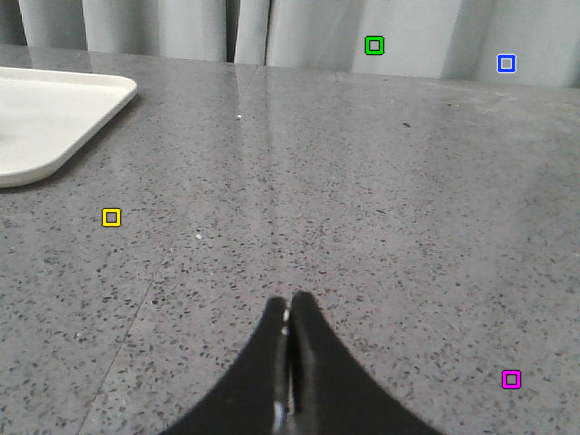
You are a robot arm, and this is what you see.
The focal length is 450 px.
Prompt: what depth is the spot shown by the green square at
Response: Around 59.4cm

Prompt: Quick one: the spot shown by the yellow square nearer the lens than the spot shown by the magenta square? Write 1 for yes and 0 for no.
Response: 0

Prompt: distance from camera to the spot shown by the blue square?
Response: Around 59.9cm

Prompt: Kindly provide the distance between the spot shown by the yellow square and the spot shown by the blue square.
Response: Around 55.4cm

